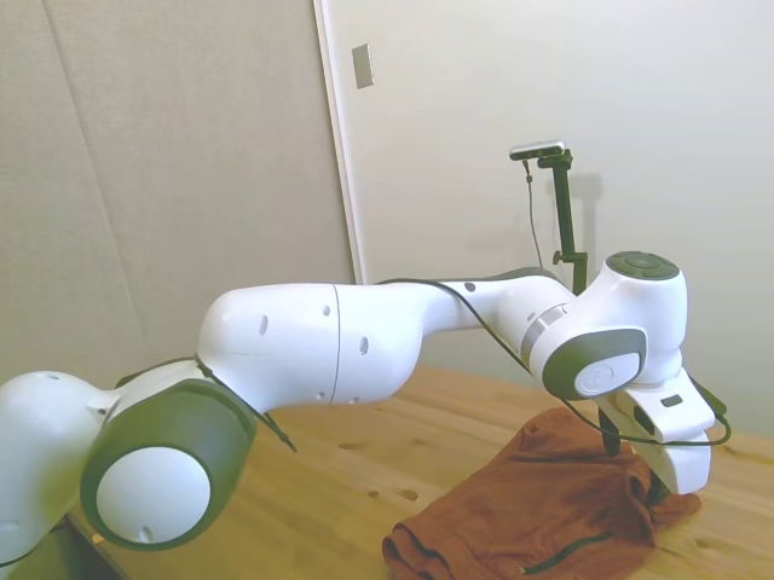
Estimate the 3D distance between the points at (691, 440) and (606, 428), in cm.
17.5
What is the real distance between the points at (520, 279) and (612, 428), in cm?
27.3
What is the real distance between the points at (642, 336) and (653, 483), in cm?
23.8
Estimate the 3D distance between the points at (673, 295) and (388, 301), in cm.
27.9
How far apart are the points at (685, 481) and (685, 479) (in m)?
0.004
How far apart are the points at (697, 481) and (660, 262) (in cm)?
24.1
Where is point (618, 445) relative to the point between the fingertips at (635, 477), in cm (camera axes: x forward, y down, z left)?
2.4, -3.7, 1.2
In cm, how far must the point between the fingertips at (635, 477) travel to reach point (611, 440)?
5.5
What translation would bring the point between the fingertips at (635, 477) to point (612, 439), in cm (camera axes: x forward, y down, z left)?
1.5, -4.8, 2.4
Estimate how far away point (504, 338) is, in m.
0.565
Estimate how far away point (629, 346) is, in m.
0.465
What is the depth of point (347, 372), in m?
0.388
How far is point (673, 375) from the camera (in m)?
0.517
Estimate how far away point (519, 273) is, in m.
0.576
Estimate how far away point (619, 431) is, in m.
0.672
